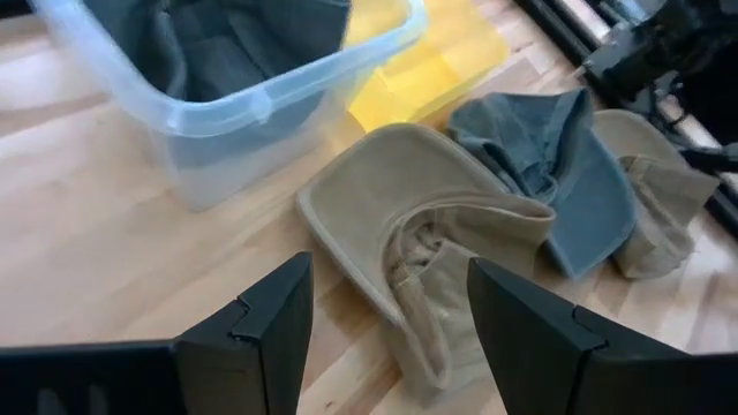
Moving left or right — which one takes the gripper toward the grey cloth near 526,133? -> Right.
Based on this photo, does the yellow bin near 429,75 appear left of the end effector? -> No.
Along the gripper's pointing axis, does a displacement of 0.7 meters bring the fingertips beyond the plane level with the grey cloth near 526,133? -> Yes.
